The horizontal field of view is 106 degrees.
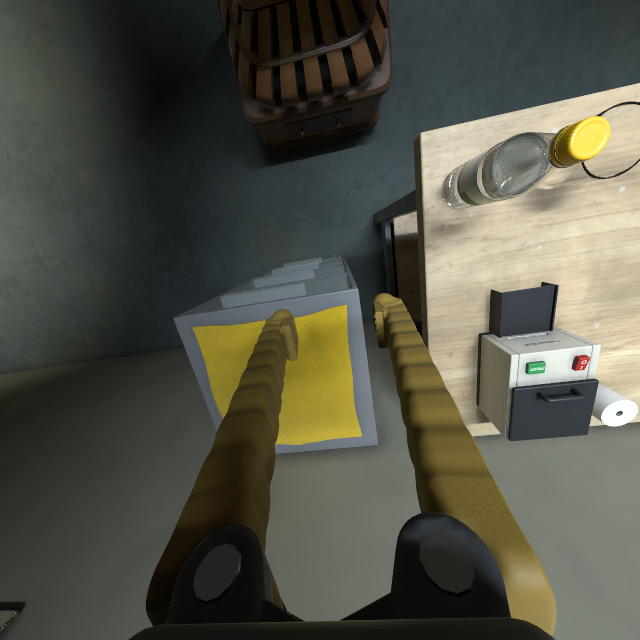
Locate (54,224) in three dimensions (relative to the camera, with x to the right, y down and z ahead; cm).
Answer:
(-146.4, -52.7, 133.2)

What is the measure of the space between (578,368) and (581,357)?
20mm

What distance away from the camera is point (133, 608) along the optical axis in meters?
0.380

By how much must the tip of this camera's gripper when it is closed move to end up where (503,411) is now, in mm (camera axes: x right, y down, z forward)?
(313, 160, 197)

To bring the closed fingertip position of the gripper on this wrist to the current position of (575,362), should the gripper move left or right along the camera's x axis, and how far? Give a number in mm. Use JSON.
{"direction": "right", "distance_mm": 387}

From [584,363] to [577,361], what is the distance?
11mm

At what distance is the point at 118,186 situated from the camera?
1249 mm

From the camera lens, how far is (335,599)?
350 millimetres

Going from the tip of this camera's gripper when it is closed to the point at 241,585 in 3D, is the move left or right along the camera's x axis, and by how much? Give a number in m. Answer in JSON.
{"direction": "left", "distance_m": 0.029}

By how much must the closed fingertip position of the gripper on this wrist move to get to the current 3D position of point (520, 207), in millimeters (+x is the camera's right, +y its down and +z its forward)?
(321, -191, 170)

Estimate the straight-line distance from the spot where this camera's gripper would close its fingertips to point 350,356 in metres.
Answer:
0.292

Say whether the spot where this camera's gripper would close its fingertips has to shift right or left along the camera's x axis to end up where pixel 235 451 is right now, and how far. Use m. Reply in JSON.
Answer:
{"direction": "left", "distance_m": 0.043}

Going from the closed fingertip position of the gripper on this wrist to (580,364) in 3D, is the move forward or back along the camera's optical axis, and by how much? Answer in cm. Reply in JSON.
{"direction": "forward", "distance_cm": 14.2}

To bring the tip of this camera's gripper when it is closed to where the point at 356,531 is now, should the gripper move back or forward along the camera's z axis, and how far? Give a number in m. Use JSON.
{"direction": "forward", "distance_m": 0.192}

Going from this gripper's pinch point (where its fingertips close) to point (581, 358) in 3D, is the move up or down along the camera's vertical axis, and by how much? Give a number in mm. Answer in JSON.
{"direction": "down", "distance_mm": 56}

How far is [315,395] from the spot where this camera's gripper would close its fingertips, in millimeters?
353

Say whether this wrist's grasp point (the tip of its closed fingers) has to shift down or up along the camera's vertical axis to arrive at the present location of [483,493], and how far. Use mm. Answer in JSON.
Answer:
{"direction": "down", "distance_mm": 39}

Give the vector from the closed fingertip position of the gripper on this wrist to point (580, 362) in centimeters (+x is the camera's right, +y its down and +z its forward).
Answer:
(38.9, 6.3, 14.0)

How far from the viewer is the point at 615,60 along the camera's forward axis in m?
0.982
